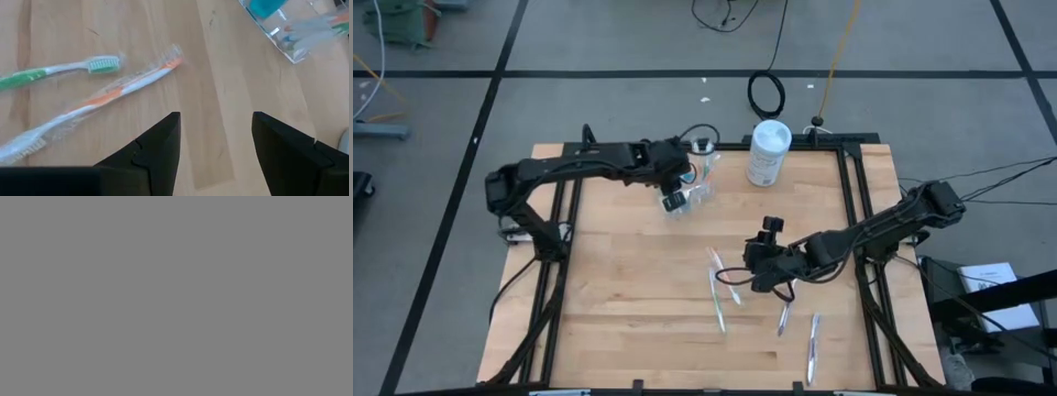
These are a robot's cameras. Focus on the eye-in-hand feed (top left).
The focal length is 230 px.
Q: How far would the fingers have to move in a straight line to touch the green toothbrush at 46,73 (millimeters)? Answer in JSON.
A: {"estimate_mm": 176}
